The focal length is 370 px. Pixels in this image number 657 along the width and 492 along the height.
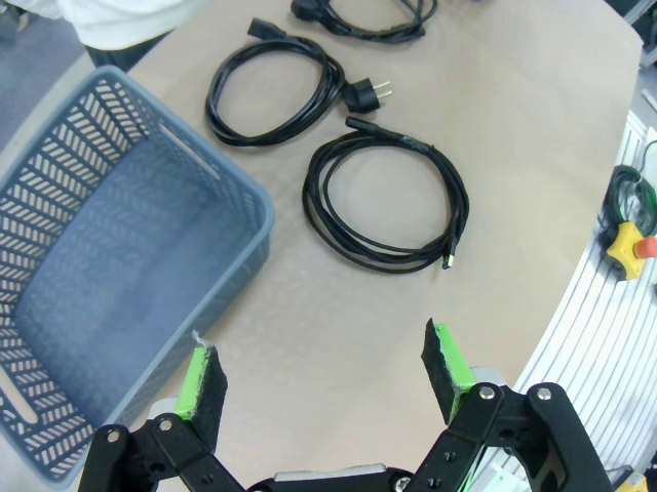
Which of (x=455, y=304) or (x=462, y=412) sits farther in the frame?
(x=455, y=304)

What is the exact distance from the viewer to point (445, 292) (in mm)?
375

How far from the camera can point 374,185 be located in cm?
38.8

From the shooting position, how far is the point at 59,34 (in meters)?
0.658

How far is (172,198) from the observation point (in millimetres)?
365

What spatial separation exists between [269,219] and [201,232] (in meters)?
0.149

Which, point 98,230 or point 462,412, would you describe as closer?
point 462,412

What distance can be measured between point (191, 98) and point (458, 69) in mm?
335

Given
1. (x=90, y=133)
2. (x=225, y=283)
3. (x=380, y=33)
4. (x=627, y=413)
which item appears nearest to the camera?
(x=225, y=283)

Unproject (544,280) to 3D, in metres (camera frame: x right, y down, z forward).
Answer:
(0.251, 0.034, 0.387)

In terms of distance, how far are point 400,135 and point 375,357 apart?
234 millimetres

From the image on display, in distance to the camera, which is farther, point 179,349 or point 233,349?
point 233,349

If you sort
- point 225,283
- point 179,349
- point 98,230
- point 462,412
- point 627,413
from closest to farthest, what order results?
point 462,412, point 225,283, point 179,349, point 98,230, point 627,413

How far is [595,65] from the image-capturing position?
460mm

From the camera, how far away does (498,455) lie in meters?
0.474

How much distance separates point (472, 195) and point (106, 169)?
412 mm

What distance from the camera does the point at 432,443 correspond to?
0.349 meters

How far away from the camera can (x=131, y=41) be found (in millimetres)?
417

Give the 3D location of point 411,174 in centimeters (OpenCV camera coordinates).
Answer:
(8.7, -8.4, 39.3)

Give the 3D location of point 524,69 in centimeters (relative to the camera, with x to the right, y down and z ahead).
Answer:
(27.6, -26.1, 43.7)

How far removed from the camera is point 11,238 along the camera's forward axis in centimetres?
27.6

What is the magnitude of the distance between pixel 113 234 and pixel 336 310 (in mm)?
251

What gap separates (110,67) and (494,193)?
0.416m
